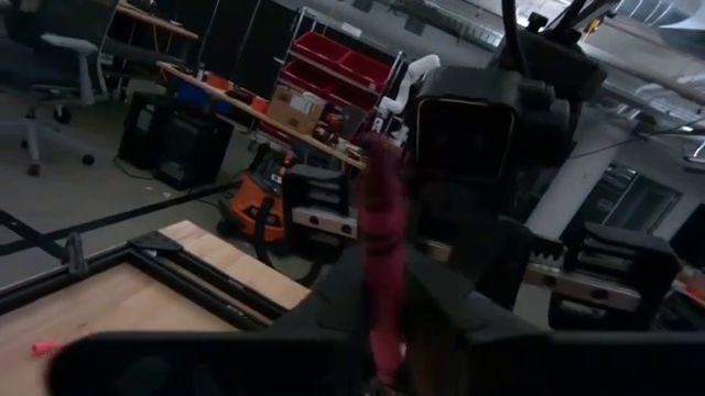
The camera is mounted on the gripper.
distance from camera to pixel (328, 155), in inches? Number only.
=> 100.7
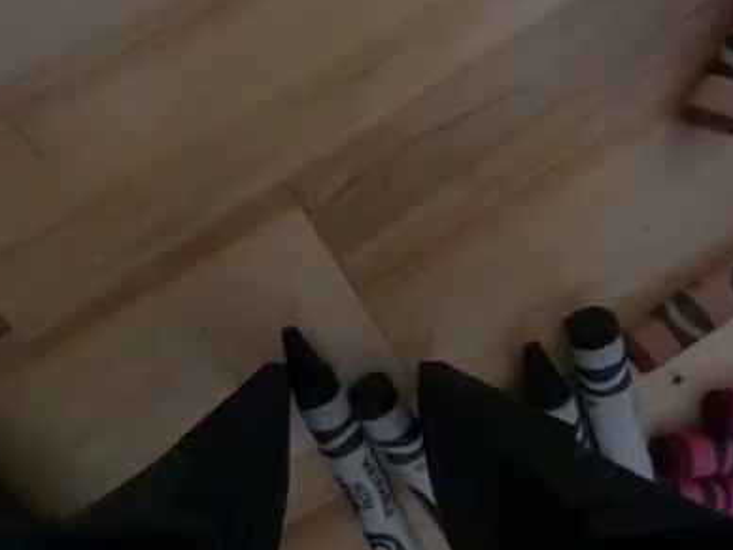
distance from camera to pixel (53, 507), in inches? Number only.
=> 4.1
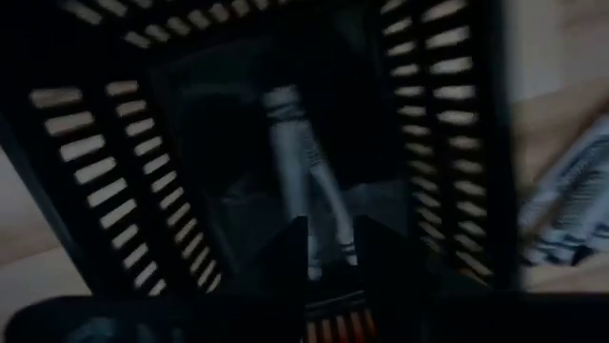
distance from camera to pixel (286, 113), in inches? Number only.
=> 4.6
